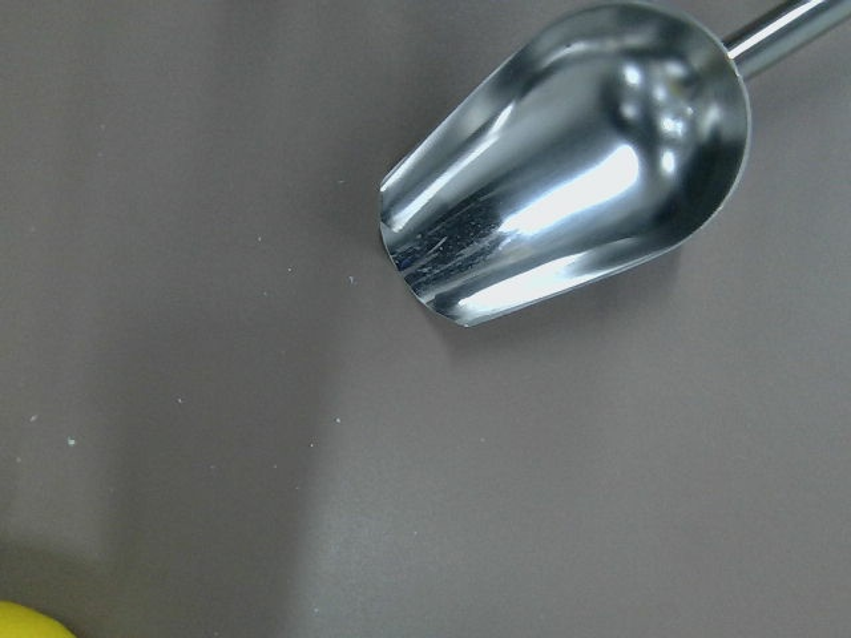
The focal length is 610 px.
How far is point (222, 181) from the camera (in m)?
0.27
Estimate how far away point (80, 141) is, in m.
0.27
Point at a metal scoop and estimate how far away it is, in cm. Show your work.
Location: (599, 146)
Edge pixels: (540, 35), (699, 227)
Apparent size = √((699 - 540)² + (227 - 35)²) = 249 px
True size ≈ 9.5 cm
Distance from the camera = focal length · true size / apparent size = 610 · 9.5 / 249 = 23.3 cm
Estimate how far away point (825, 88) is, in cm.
27.0
